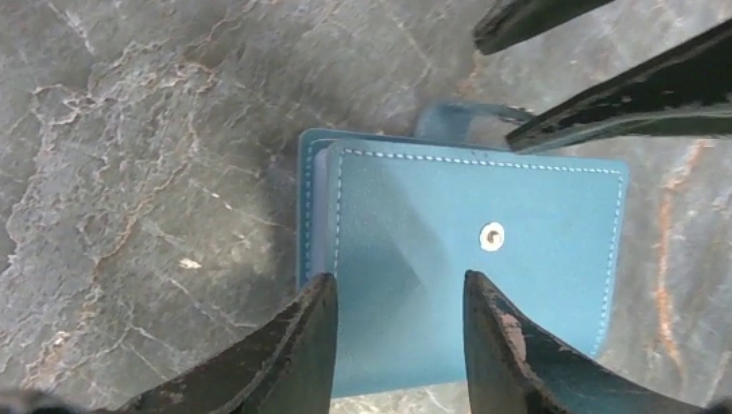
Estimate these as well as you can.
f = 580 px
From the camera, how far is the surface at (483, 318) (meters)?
~0.109 meters
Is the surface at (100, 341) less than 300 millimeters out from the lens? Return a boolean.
True
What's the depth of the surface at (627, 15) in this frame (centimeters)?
~25.2 centimeters
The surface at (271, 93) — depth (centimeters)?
~17.9 centimeters
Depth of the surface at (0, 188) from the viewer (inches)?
~5.8 inches
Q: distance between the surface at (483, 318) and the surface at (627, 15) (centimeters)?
~20.2 centimeters
